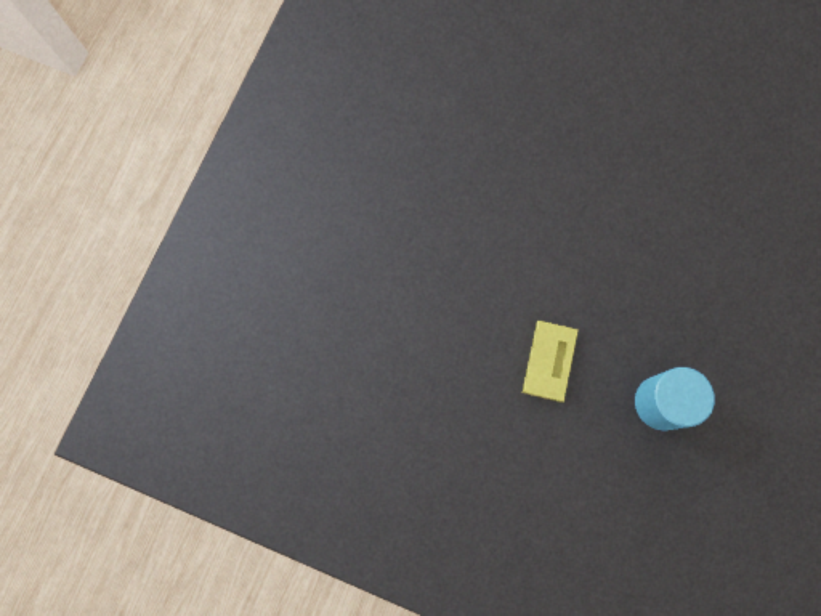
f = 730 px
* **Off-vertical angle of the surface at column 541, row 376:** 90 deg
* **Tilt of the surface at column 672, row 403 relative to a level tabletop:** 0 deg
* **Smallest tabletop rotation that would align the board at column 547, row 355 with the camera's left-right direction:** 76 deg
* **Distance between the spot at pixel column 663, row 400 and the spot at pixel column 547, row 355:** 10 cm
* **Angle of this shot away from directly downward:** 13 deg
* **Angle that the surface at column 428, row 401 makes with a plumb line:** 90 deg
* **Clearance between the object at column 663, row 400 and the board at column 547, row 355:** 6 cm
